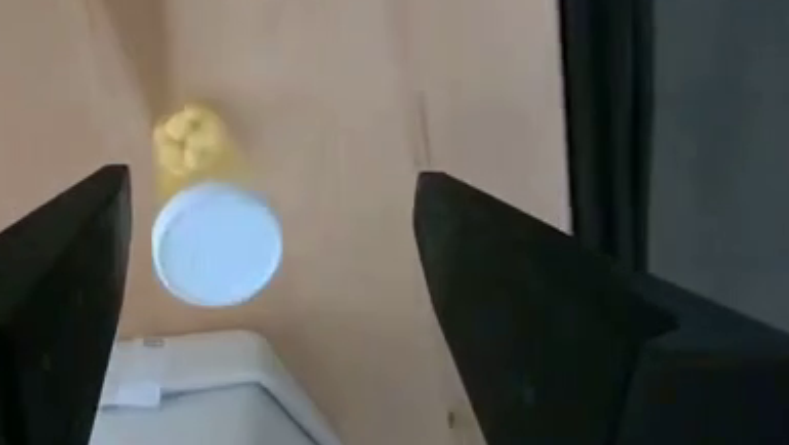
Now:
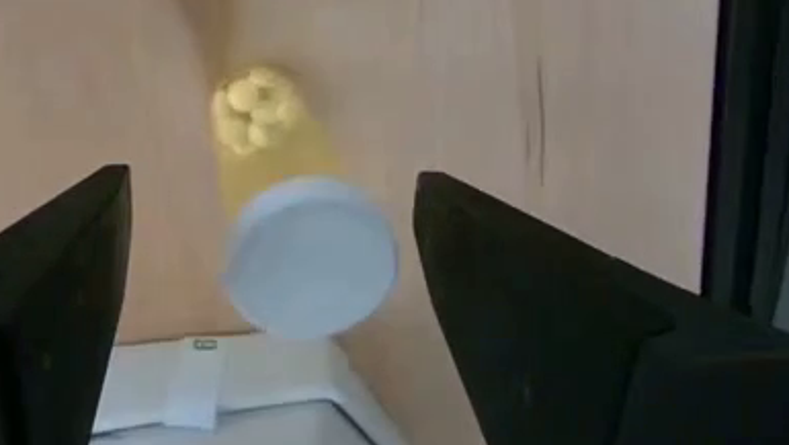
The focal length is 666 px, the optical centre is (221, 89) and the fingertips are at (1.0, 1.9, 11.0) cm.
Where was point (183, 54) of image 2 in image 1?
[129, 94]
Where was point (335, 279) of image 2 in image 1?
[234, 262]
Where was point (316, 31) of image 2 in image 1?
[239, 73]
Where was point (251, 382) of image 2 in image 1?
[190, 368]
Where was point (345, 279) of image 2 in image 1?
[241, 263]
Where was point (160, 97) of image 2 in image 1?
[111, 129]
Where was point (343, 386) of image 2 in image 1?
[269, 370]
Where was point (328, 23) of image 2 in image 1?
[247, 67]
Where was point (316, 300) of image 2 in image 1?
[219, 278]
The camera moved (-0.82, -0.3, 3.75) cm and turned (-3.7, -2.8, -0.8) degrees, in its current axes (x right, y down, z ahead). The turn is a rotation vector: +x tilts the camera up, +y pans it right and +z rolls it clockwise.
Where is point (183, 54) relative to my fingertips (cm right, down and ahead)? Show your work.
Match in image 1: (129, 94)
Lens distortion: small
Corrected for the turn = (129, 94) rotated by (3.7, 2.8, 0.8) degrees = (162, 50)
Parallax in x = 162 − 183 = -21 px
Pixels from centre = 162 − 221 = -59 px
Depth = (focal length × move right − pixels from centre × move ahead) ÷ parallax = (666 × (-0.82) − (-59) × 3.75) ÷ (-21) = (-546.12 − (-221.25)) ÷ (-21) = -324.87 ÷ (-21) = 15.5 cm
Right of the camera = (x − centre x) × depth ÷ focal length = (183 − 221) × 15.5 ÷ 666 = -0.9 cm
Down from the camera = (y − centre y) × depth ÷ focal length = (54 − 89) × 15.5 ÷ 666 = -0.8 cm
From the fingertips = (right, down, depth) − fingertips = (-0.9, -0.8, 15.5) − (1.0, 1.9, 11.0) = (-1.9, -2.7, 4.5) cm
Between the fingers? no
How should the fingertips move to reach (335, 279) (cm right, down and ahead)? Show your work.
Match in image 1: (234, 262)
Lens distortion: small
Corrected for the turn = (234, 262) rotated by (3.7, 2.8, 0.8) degrees = (264, 217)
Parallax in x = 264 − 335 = -71 px
Pixels from centre = 264 − 221 = 43 px
Depth = (focal length × move right − pixels from centre × move ahead) ÷ parallax = (666 × (-0.82) − 43 × 3.75) ÷ (-71) = (-546.12 − 161.25) ÷ (-71) = -707.37 ÷ (-71) = 10.0 cm
Right of the camera = (x − centre x) × depth ÷ focal length = (335 − 221) × 10.0 ÷ 666 = 1.7 cm
Down from the camera = (y − centre y) × depth ÷ focal length = (279 − 89) × 10.0 ÷ 666 = 2.9 cm
From the fingertips = (right, down, depth) − fingertips = (1.7, 2.9, 10.0) − (1.0, 1.9, 11.0) = (0.7, 1.0, -1.0) cm
Between the fingers? yes
